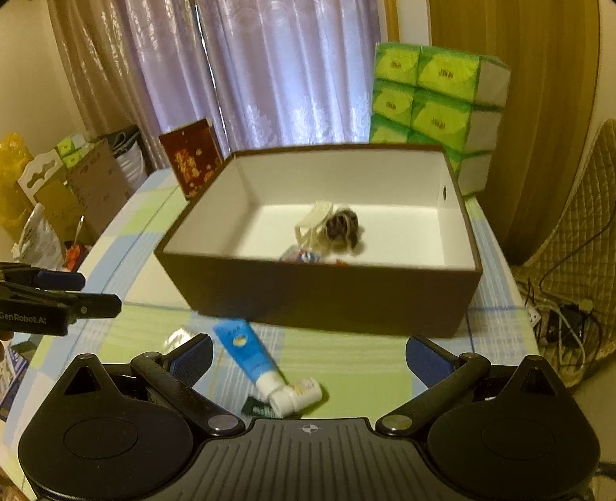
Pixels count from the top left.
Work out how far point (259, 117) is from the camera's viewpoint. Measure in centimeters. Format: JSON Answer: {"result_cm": 140.6}
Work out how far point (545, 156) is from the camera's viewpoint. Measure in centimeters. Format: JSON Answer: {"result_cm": 59.2}
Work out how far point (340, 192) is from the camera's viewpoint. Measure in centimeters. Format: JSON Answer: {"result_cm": 49.3}
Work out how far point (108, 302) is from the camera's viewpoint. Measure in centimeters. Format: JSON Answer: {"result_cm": 18.2}
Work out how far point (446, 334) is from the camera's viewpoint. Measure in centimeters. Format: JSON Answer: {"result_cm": 30.2}
